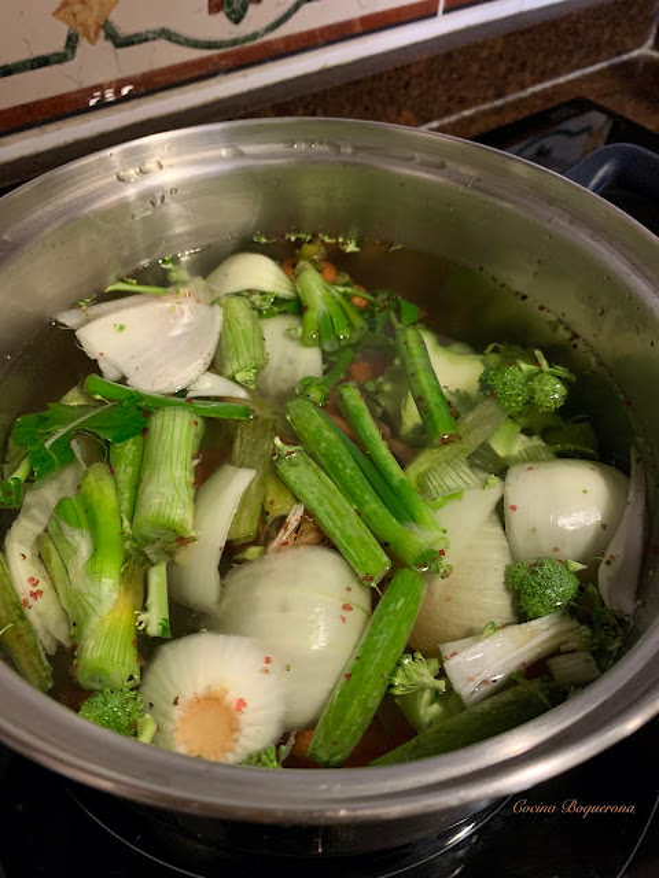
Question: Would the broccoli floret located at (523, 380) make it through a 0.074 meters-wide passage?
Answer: yes

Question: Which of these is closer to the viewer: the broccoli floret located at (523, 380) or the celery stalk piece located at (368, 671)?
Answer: celery stalk piece

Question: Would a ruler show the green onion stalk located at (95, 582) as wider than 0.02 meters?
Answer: yes

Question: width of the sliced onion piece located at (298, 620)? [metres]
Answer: 0.063

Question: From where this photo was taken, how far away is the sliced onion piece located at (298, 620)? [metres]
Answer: 0.388

